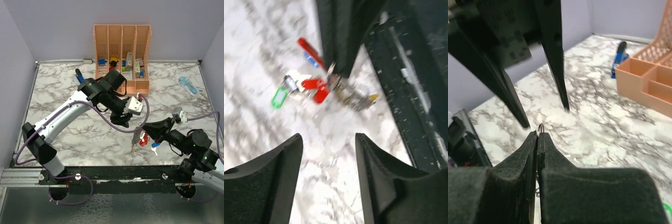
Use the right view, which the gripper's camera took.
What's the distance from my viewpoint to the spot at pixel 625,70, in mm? The depth is 542 millimetres.
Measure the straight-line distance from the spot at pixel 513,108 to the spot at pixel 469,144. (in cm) That's roughly 42.8 centimetres.
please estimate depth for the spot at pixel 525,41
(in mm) 178 millimetres or so.
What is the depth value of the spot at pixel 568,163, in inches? Depth: 3.4 inches.
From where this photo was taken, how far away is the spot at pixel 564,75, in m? The camera is 0.725 metres from the spot at pixel 564,75.
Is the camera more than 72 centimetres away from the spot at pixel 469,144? No.
